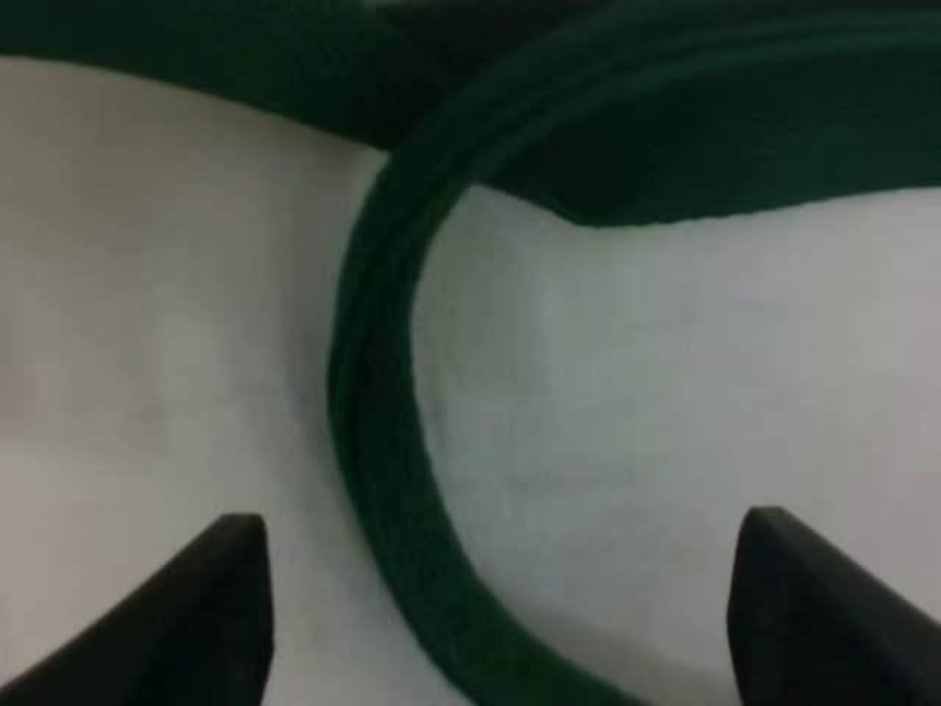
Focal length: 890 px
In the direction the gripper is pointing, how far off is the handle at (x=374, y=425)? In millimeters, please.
44 millimeters
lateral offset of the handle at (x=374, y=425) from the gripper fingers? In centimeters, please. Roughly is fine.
left 2 centimeters
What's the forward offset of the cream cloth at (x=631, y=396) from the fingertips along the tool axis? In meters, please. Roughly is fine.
0.05 meters
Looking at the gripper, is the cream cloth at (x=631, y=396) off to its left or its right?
right
